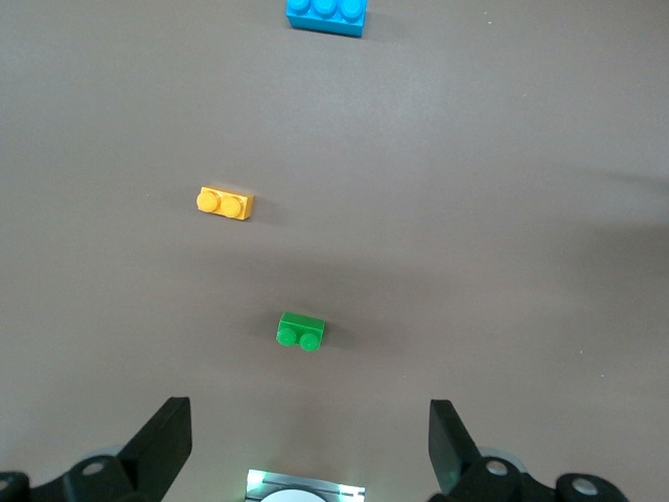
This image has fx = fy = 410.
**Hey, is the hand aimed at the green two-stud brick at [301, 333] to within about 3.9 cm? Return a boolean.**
false

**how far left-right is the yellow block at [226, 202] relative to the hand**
left: 13.5 cm

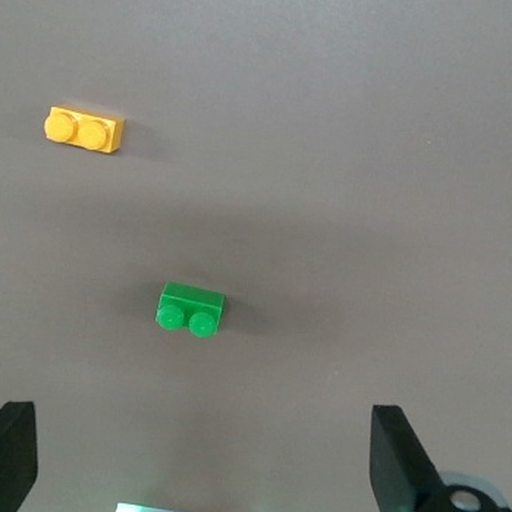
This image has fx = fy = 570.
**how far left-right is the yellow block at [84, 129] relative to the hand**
left: 13.7 cm

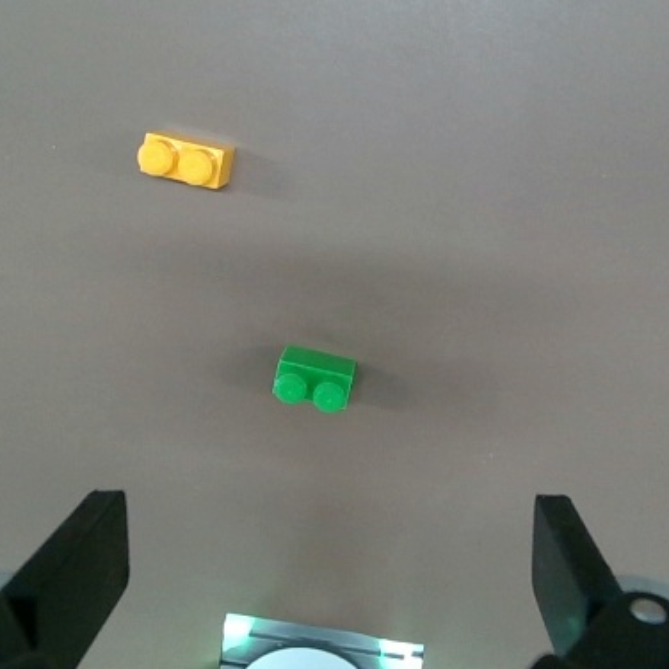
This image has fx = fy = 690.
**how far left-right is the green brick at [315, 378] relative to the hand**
left: 4.1 cm

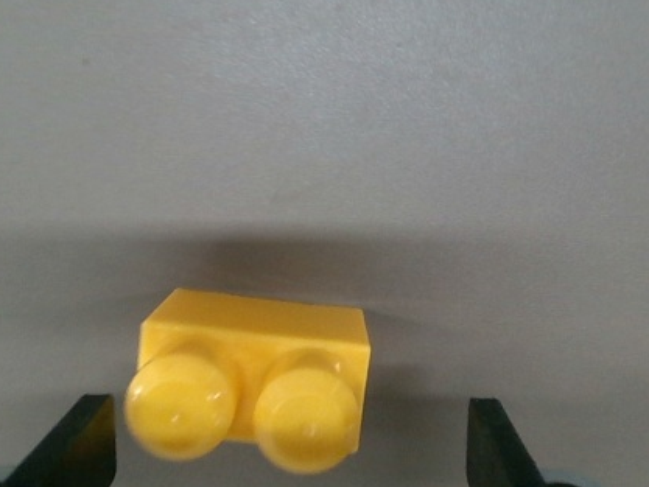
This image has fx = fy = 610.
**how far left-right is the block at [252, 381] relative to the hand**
left: 1.0 cm

